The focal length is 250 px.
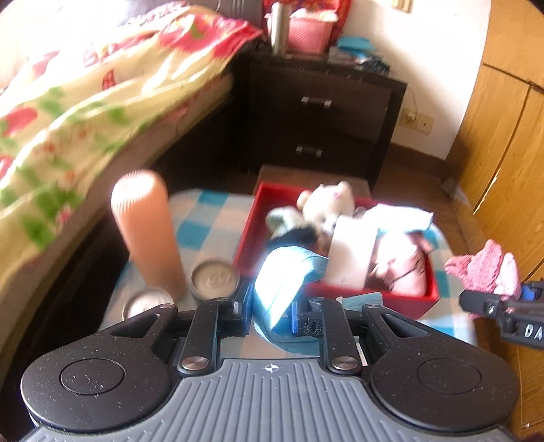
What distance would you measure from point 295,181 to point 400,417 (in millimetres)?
570

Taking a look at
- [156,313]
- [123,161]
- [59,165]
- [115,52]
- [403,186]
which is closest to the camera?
[156,313]

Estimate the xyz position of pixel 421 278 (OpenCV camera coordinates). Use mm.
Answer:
(202, 65, 297)

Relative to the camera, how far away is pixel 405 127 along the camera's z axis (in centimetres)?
105.2

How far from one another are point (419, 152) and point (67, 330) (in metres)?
1.47

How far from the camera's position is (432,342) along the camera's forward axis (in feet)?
0.20

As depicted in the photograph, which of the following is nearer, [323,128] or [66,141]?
[66,141]

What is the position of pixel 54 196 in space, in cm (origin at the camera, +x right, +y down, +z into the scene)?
(-28.0, -4.4, 23.7)

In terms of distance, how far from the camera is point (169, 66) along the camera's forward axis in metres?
0.53

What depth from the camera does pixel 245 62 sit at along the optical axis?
683mm

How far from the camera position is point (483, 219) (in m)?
0.72

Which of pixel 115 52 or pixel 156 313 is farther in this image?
pixel 115 52

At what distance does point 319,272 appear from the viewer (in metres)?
0.14

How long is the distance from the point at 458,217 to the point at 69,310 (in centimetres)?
132.8

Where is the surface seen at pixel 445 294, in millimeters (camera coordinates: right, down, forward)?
(306, 114, 362)

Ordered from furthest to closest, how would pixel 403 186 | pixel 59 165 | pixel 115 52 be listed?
pixel 403 186, pixel 115 52, pixel 59 165

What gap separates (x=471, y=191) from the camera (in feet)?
2.72

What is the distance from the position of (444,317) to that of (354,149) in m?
0.64

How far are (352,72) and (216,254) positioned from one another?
0.66 metres

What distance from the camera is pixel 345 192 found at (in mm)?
383

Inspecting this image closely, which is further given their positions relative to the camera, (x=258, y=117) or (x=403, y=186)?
(x=403, y=186)

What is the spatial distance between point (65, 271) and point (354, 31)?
1.25 meters

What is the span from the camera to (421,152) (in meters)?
1.11
